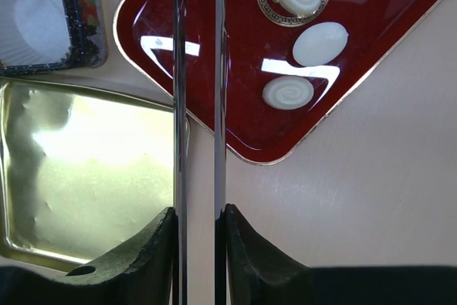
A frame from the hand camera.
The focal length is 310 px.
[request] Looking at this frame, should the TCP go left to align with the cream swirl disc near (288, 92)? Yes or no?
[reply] no
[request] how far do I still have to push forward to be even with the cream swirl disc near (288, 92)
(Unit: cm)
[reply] 11.2
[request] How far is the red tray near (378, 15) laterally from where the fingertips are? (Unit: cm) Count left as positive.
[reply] -12.8
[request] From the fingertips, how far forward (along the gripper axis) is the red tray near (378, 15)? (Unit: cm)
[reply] 14.8
